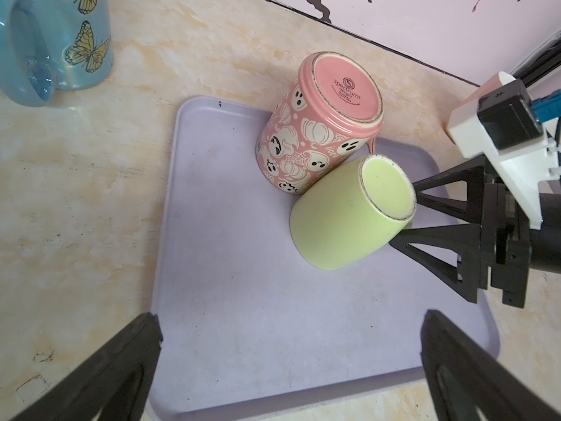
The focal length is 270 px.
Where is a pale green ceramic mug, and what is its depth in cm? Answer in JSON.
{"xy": [349, 215], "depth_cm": 21.9}
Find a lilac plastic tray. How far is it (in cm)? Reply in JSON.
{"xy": [231, 321], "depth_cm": 22.2}
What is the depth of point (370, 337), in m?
0.266
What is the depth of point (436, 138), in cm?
48.7
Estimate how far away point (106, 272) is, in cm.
20.4
